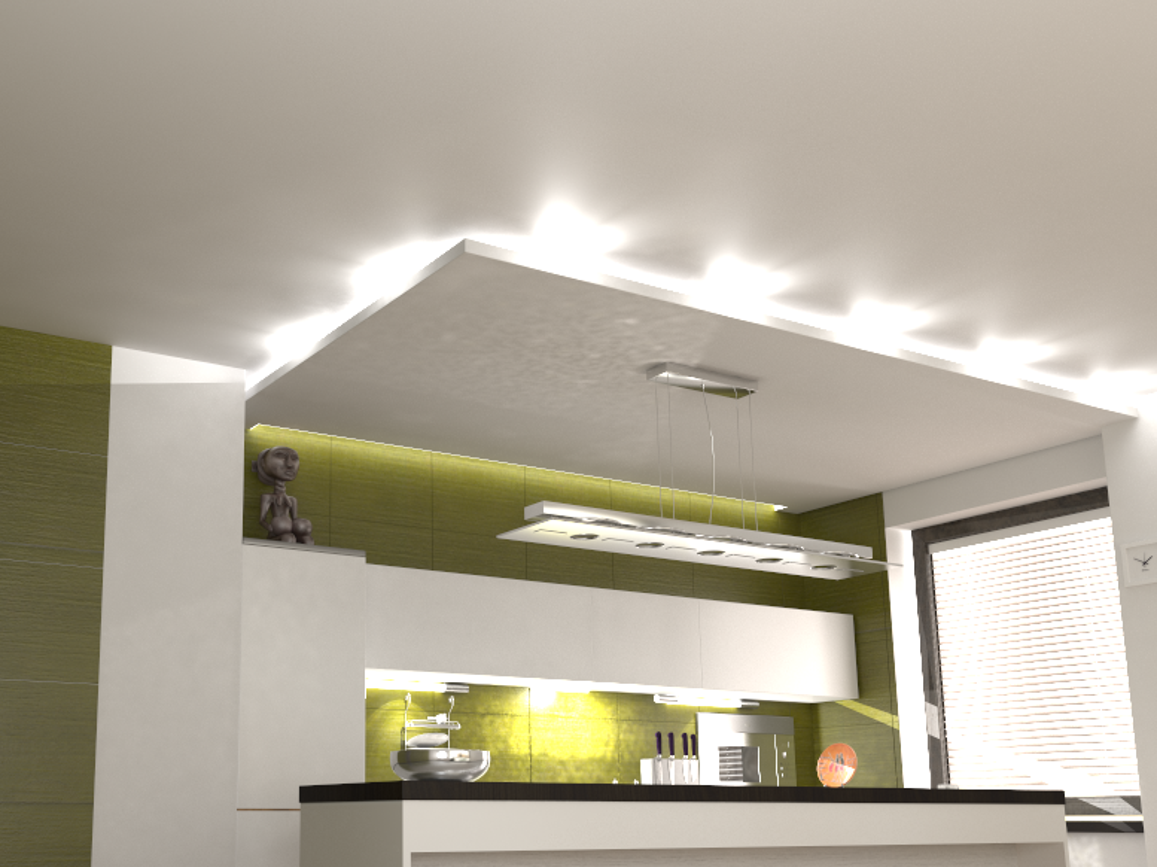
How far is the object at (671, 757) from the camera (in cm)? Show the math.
Edge pixels: (670, 731), (672, 784)
Real span ≈ 25.2 cm
Span in pixels = √((672 − 670)² + (784 − 731)²) = 53 px
Focal length ≈ 1320 px
Distance = focal length × real span / span in pixels = 1320 × 25.2 / 53 = 627.6 cm
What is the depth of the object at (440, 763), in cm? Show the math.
Edge pixels: (390, 762), (489, 765)
Real span ≈ 30.9 cm
Span in pixels = √((489 − 390)² + (765 − 762)²) = 99 px
Distance = focal length × real span / span in pixels = 1320 × 30.9 / 99 = 412.0 cm
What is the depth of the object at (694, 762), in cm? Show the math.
Edge pixels: (693, 733), (693, 784)
Real span ≈ 24.6 cm
Span in pixels = 784 − 733 = 51 px
Distance = focal length × real span / span in pixels = 1320 × 24.6 / 51 = 636.7 cm
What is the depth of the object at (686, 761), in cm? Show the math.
Edge pixels: (686, 733), (687, 782)
Real span ≈ 23.6 cm
Span in pixels = √((687 − 686)² + (782 − 733)²) = 49 px
Distance = focal length × real span / span in pixels = 1320 × 23.6 / 49 = 635.8 cm
